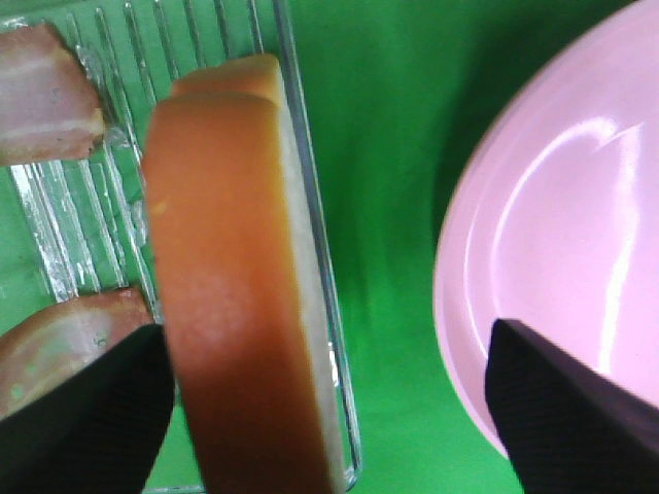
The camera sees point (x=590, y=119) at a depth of eighteen centimetres.
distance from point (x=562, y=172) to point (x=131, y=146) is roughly sixteen centimetres
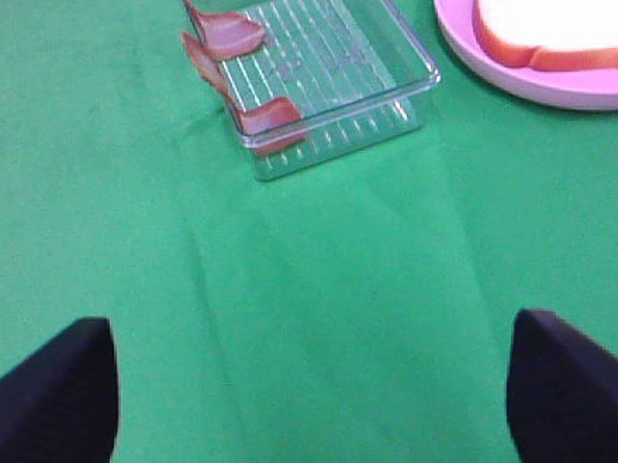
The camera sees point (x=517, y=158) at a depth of forty-five centimetres.
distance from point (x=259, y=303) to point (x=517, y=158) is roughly nineteen centimetres
